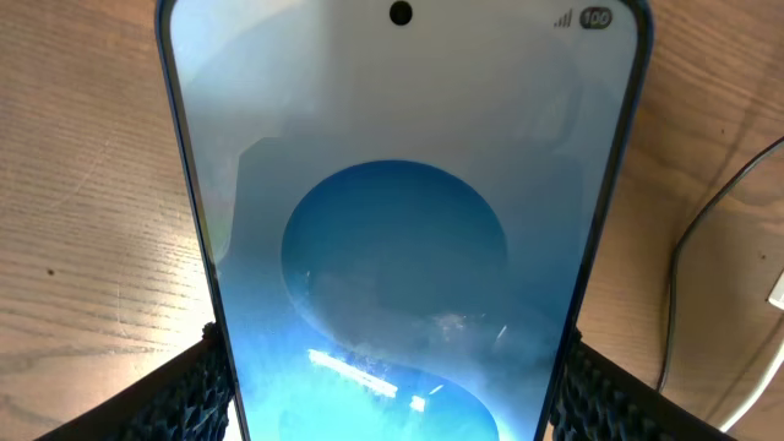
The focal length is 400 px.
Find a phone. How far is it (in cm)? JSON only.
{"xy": [401, 128], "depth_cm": 7.1}
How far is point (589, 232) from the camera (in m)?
0.08
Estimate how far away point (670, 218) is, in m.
0.30
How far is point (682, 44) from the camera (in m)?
0.26
